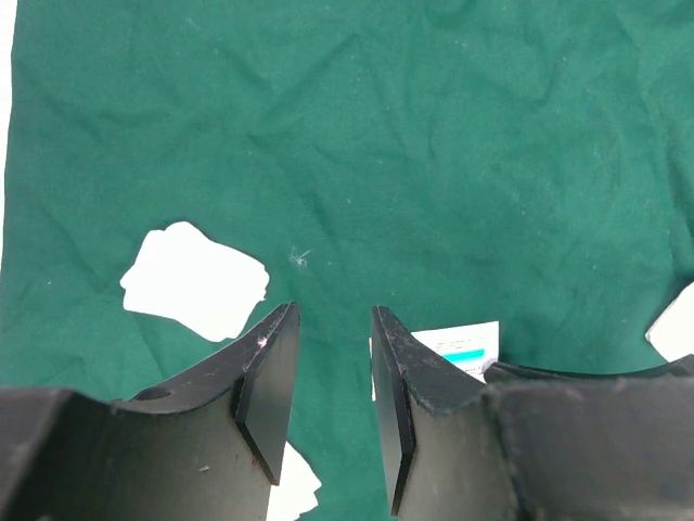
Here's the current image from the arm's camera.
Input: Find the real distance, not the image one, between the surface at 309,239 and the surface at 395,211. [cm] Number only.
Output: 5.6
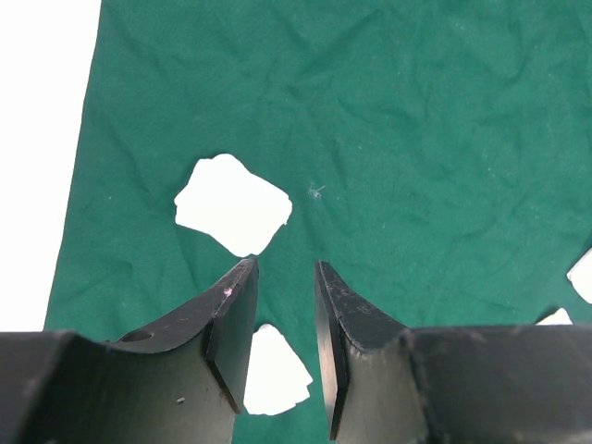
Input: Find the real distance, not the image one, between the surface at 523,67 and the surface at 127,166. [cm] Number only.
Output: 30.3
